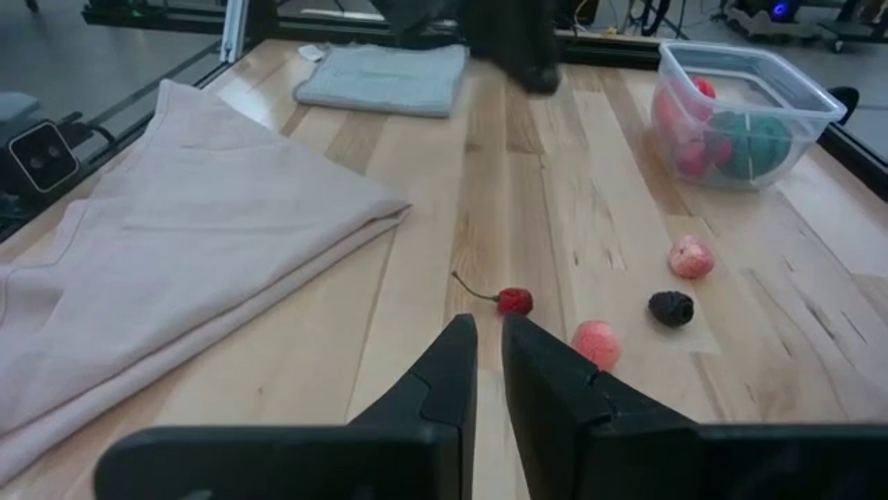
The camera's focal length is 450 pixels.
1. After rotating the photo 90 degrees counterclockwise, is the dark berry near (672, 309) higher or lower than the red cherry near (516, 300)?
higher
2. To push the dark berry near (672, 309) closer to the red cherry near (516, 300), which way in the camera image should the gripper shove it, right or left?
left
